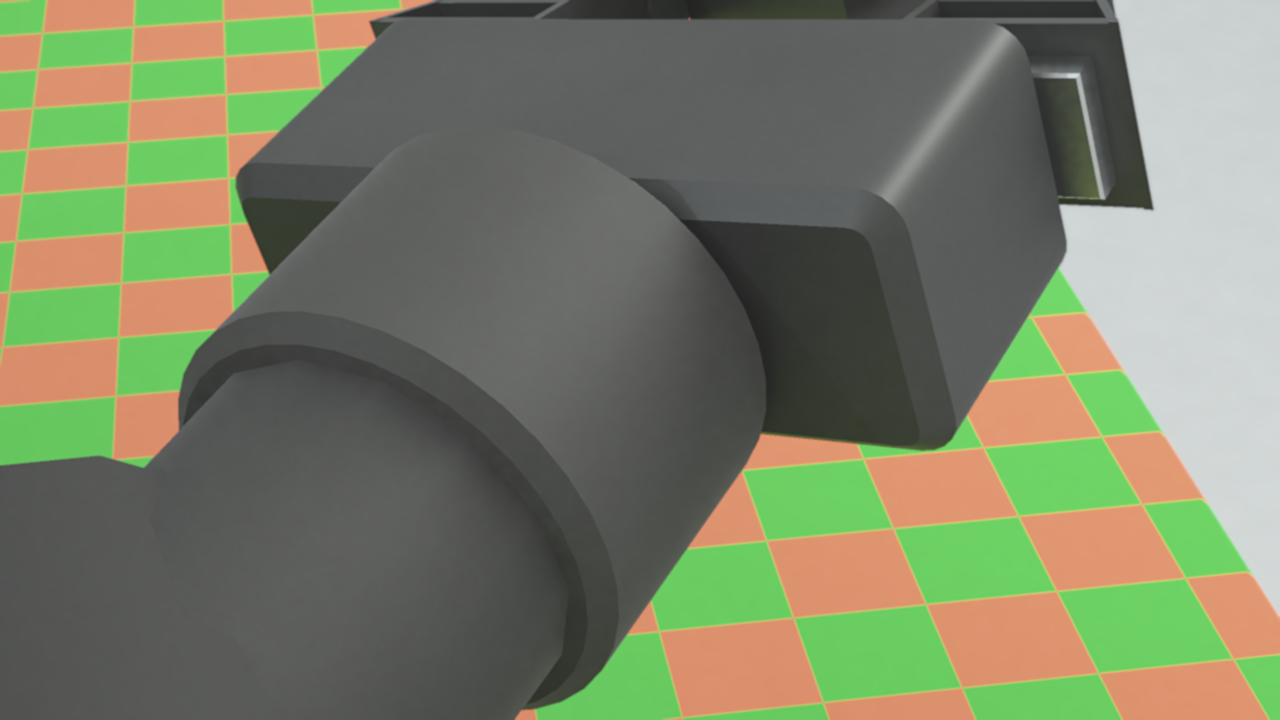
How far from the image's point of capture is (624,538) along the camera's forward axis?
320 mm

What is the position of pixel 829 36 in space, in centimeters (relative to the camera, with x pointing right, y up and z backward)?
(2.8, 4.8, -36.7)

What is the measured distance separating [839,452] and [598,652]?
0.987 feet

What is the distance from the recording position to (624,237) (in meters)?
0.33

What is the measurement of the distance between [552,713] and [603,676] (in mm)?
17

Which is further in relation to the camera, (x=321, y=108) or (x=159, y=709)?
(x=321, y=108)

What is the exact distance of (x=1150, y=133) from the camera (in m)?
2.80

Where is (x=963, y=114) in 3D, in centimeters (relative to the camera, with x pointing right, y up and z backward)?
(4.5, 3.4, -34.4)

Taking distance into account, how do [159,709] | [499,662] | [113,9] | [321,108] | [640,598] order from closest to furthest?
[159,709], [499,662], [640,598], [321,108], [113,9]

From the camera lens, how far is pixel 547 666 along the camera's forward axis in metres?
0.33

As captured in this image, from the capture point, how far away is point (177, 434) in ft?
1.04

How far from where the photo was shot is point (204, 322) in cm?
68.3

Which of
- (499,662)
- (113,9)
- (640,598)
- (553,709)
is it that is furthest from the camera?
(113,9)

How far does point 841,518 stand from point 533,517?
11.51 inches

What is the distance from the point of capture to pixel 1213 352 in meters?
2.38

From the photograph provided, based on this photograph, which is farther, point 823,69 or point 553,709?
point 553,709

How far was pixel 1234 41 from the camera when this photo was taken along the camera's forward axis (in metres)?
3.02

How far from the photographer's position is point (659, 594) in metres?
0.57

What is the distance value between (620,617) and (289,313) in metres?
0.06

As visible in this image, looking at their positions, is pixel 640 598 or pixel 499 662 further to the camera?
pixel 640 598

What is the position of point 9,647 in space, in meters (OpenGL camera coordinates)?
(-0.069, -0.031, -0.271)

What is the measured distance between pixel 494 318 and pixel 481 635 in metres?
0.04

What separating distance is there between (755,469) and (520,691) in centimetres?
30.2
